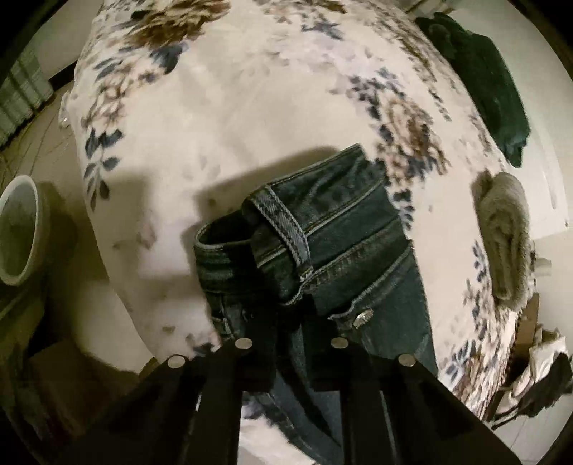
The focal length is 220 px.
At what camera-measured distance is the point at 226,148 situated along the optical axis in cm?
16.4

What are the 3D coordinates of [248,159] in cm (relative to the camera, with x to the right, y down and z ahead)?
(-3.5, -6.7, 16.8)

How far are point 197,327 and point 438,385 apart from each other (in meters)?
0.158

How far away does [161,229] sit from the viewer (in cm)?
14.7

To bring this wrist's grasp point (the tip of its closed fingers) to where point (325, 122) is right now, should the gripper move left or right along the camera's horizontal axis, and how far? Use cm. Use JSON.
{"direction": "right", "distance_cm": 3.2}

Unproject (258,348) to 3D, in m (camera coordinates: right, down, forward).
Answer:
(-0.013, 0.040, 0.077)

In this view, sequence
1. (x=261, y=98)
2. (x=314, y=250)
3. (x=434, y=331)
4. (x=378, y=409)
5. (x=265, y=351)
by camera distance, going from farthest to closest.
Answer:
1. (x=434, y=331)
2. (x=261, y=98)
3. (x=314, y=250)
4. (x=265, y=351)
5. (x=378, y=409)

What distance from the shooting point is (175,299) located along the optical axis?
0.147 m

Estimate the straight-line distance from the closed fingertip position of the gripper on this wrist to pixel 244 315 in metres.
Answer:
0.032

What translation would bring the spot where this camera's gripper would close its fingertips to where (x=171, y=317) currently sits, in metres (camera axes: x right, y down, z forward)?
(-0.092, 0.023, 0.014)

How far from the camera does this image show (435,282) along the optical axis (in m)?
0.234

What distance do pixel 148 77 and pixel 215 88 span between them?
83 millimetres

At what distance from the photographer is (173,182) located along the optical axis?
15.2 cm

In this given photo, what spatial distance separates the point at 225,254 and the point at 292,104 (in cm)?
14.2

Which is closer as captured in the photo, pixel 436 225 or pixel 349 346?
pixel 349 346

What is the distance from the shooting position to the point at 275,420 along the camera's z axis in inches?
6.31

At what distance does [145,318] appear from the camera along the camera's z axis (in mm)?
139

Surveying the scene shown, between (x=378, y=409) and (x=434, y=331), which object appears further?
(x=434, y=331)

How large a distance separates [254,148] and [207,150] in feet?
0.129

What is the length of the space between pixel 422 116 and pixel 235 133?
0.951 feet

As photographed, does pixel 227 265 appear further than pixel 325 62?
No

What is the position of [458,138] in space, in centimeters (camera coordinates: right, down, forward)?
(33.0, -20.6, 30.8)

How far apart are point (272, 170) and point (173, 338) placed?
0.156 m

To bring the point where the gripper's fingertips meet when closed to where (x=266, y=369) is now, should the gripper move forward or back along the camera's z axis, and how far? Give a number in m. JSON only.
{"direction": "back", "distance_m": 0.061}

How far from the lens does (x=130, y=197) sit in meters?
0.140

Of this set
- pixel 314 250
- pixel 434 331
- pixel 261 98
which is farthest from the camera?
pixel 434 331

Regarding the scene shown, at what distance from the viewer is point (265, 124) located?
168mm
